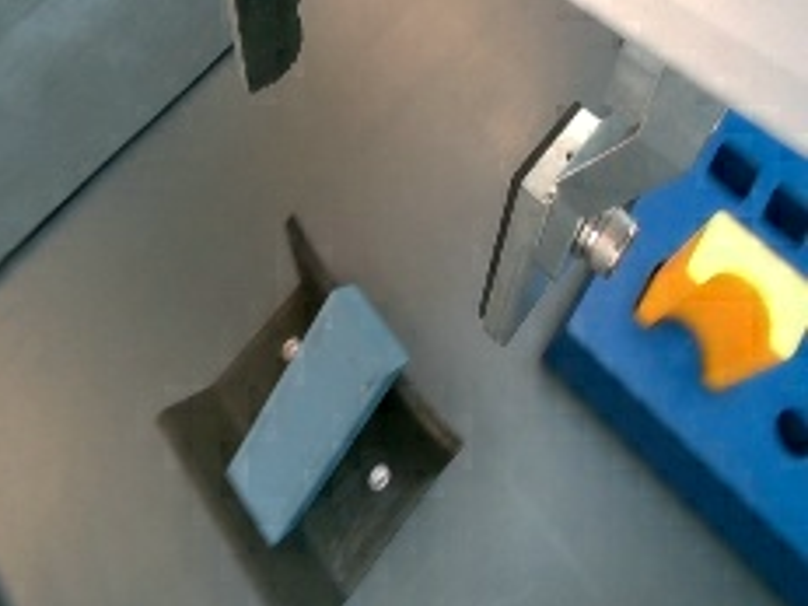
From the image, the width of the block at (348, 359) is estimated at 44mm.
